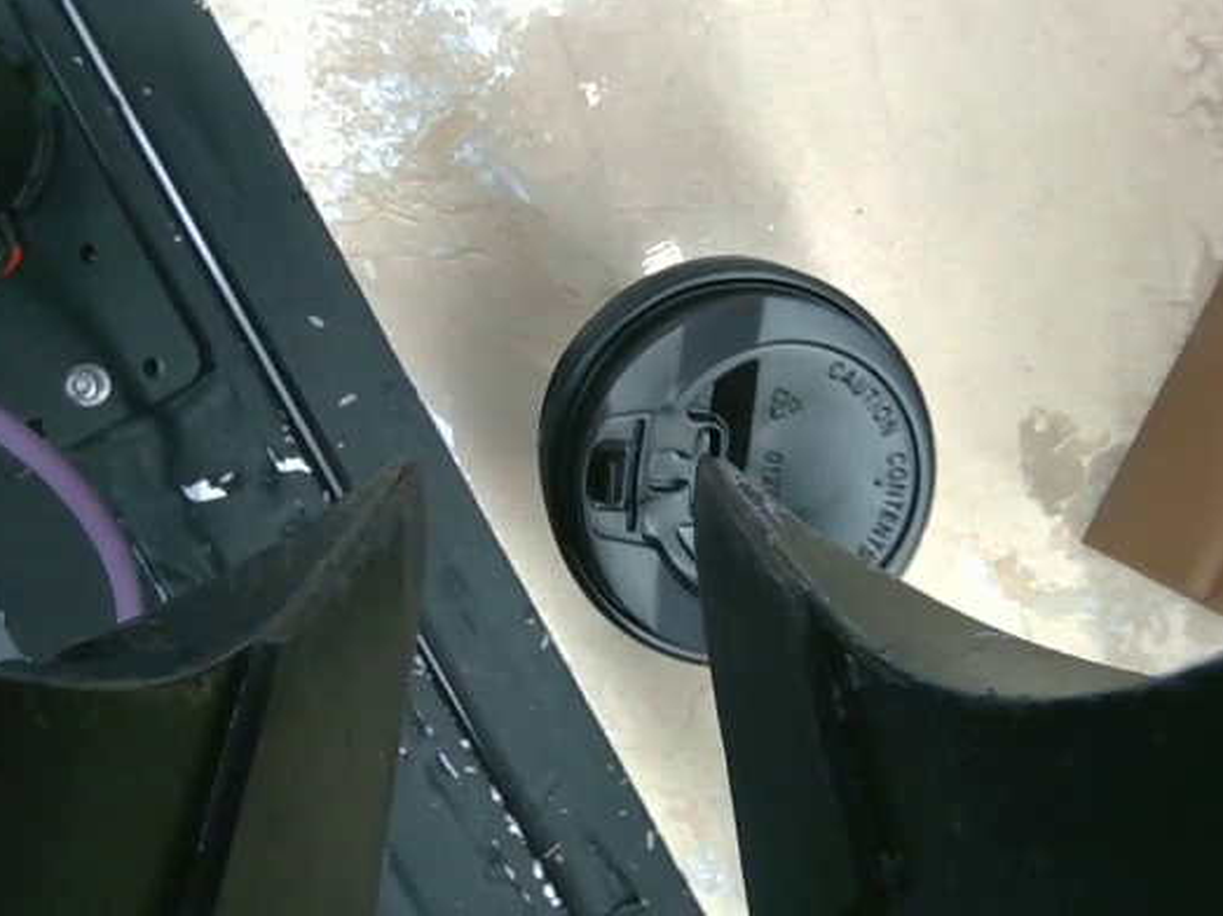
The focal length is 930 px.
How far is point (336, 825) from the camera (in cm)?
9.0
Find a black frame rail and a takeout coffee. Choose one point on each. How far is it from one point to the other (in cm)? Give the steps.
Black frame rail: at (221, 296), depth ≈ 29.8 cm
Takeout coffee: at (811, 420), depth ≈ 19.2 cm
Difference across the image ≈ 16.7 cm
Depth difference = 29.8 - 19.2 = 10.6 cm
Distance = √(difference across the image² + depth difference²) = √(16.7² + 10.6²) = 19.8 cm
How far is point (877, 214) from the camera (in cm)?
31.3
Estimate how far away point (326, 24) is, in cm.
29.4
